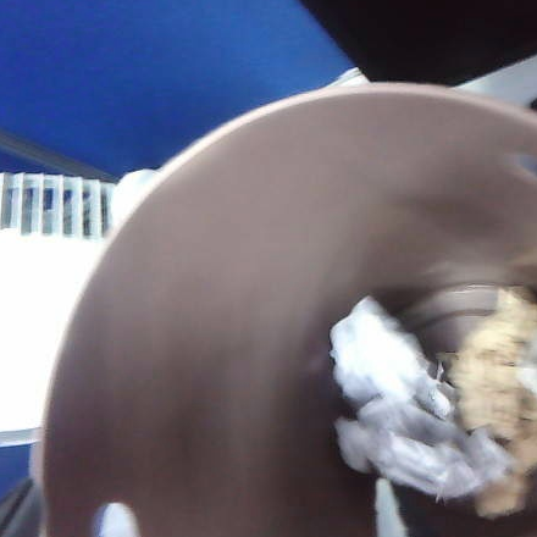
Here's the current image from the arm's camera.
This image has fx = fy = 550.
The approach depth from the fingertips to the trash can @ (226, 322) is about 6.0 inches.
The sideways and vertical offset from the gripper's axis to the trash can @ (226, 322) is 0.3 inches left and 2.9 inches down.
